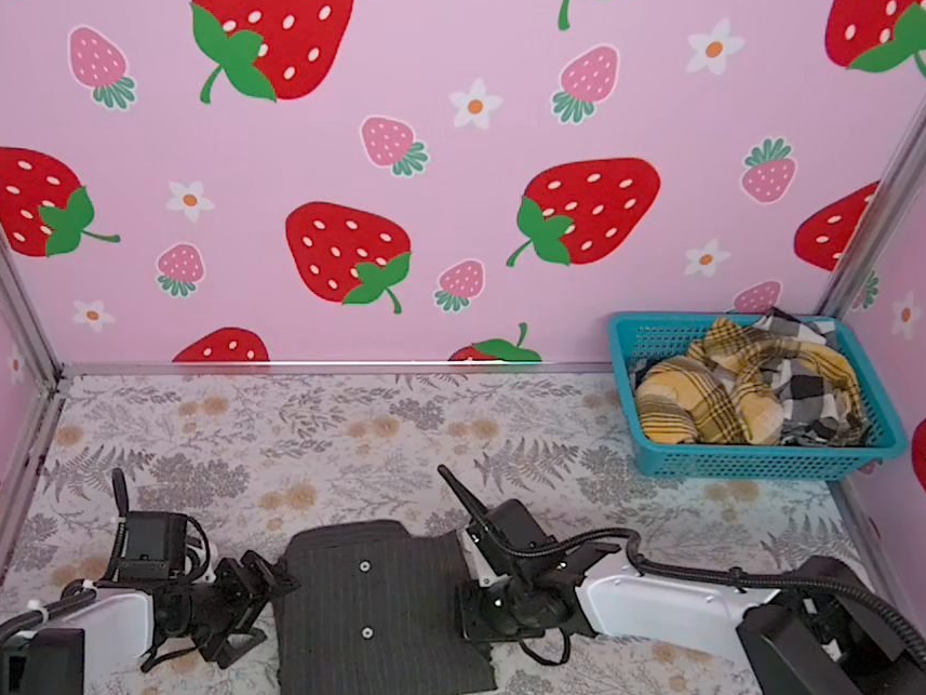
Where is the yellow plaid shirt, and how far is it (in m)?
(727, 386), 1.081 m
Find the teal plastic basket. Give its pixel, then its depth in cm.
(639, 338), 117.9 cm
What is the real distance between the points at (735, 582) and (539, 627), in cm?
20.4
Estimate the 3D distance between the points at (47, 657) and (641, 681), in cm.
67.7
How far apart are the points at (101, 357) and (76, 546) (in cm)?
34.4
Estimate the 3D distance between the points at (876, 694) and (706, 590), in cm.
12.0
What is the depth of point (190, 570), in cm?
86.2
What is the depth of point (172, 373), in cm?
124.1
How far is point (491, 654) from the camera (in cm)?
92.4
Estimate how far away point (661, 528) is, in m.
1.051
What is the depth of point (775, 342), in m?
1.111
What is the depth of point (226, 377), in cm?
122.2
